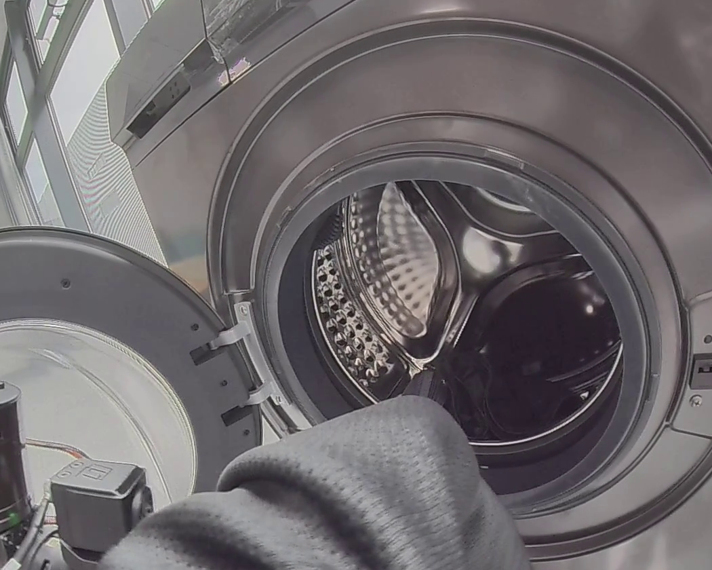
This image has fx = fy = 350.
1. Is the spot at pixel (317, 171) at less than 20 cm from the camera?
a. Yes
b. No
b. No
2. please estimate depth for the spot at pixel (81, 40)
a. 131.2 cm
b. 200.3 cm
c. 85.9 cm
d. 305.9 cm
a. 131.2 cm
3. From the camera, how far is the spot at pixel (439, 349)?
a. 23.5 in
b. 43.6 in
a. 23.5 in
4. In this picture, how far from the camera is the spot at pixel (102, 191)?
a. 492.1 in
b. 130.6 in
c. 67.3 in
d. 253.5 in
c. 67.3 in
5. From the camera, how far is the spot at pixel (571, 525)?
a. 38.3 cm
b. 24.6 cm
b. 24.6 cm
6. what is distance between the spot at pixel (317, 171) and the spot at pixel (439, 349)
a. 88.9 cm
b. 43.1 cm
b. 43.1 cm
